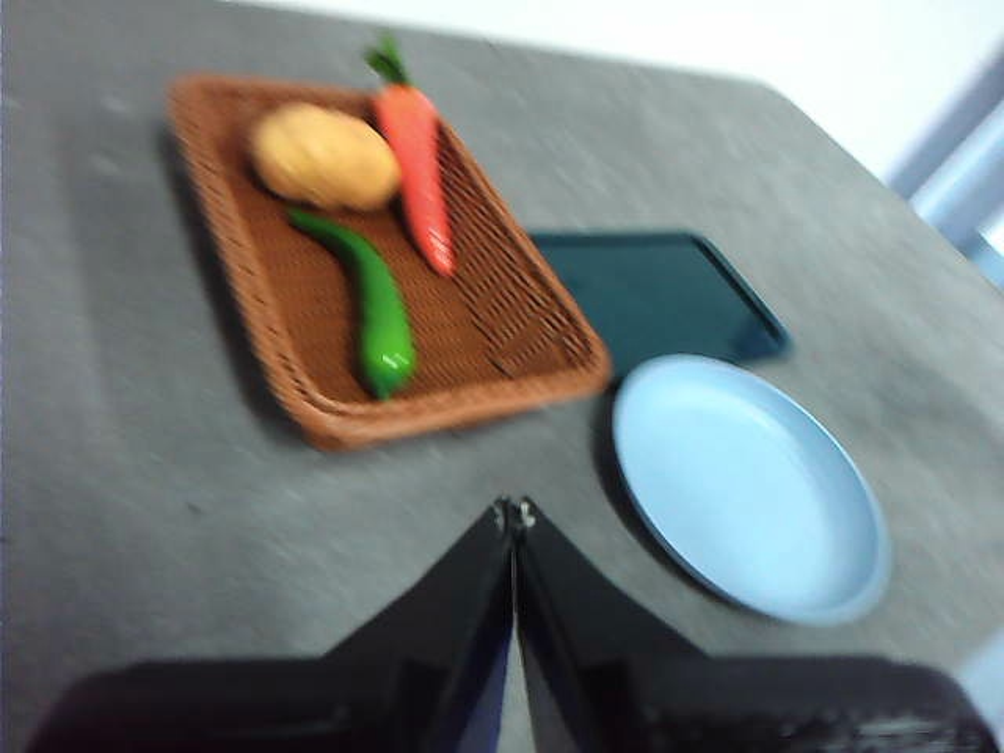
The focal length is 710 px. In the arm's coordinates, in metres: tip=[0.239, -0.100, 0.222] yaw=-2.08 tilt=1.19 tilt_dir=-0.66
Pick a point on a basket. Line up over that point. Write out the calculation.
Basket: pixel (518, 336)
Where the gripper would land: below the image
Error right in the image ~ 0.065 m
Error up in the image ~ 0.268 m
Image right, in the arm's axes = (cos(yaw), sin(yaw)) = (cos(-2.08), sin(-2.08)) = (-0.487, -0.873)
Image up, in the arm's axes = (-sin(yaw), cos(yaw)) = (0.873, -0.487)
Move = error right * image right + error up * image up = 0.065 * (-0.487, -0.873) + 0.268 * (0.873, -0.487) = (0.202, -0.187) m
New position = tip + move = (0.239, -0.100) + (0.202, -0.187) = (0.441, -0.287) m
Distance to move = sqrt(0.202**2 + (-0.187)**2) = 0.275 m
Lined up before moving (within 0.02 m)? 0.275 >= 0.02, so no
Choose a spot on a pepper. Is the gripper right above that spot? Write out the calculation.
Pepper: pixel (374, 300)
Where the gripper would land: below the image
Error right in the image ~ -0.028 m
Error up in the image ~ 0.249 m
Image right, in the arm's axes = (cos(yaw), sin(yaw)) = (cos(-2.08), sin(-2.08)) = (-0.487, -0.873)
Image up, in the arm's axes = (-sin(yaw), cos(yaw)) = (0.873, -0.487)
Move = error right * image right + error up * image up = -0.028 * (-0.487, -0.873) + 0.249 * (0.873, -0.487) = (0.231, -0.097) m
New position = tip + move = (0.239, -0.100) + (0.231, -0.097) = (0.470, -0.197) m
Distance to move = sqrt(0.231**2 + (-0.097)**2) = 0.251 m
Lined up (within 0.02 m)? 0.251 >= 0.02, so no
